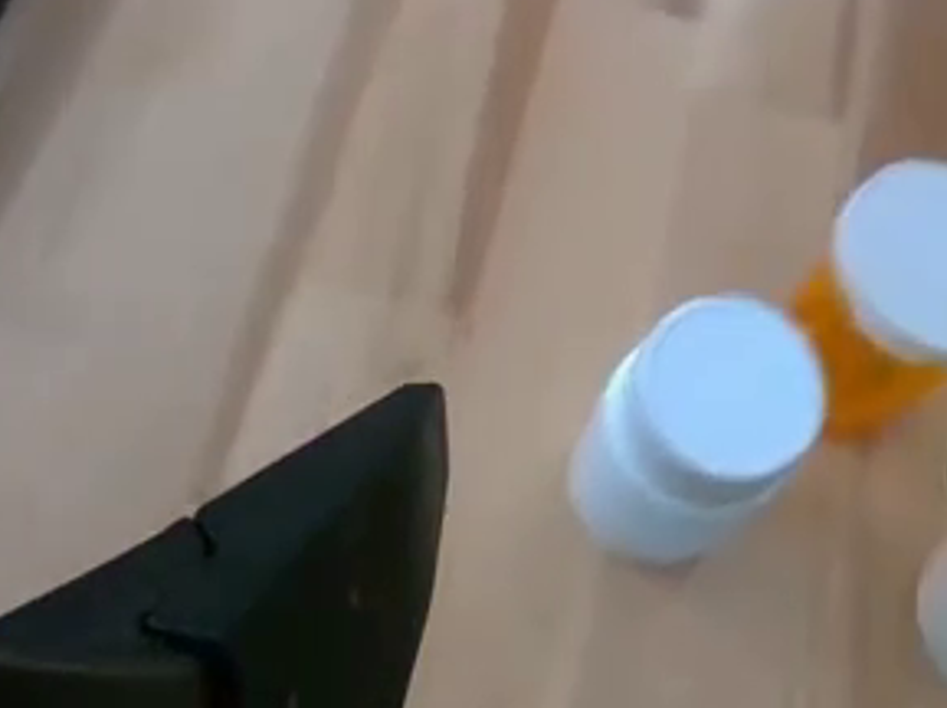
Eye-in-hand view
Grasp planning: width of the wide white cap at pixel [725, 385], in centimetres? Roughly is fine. About 4 centimetres, judging by the image.
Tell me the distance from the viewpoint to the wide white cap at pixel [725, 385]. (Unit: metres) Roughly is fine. Estimated at 0.19 metres.
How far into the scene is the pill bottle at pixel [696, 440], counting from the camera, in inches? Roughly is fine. It's 7 inches away.
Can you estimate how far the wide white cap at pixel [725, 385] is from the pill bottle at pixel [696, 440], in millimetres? It's about 12 millimetres.
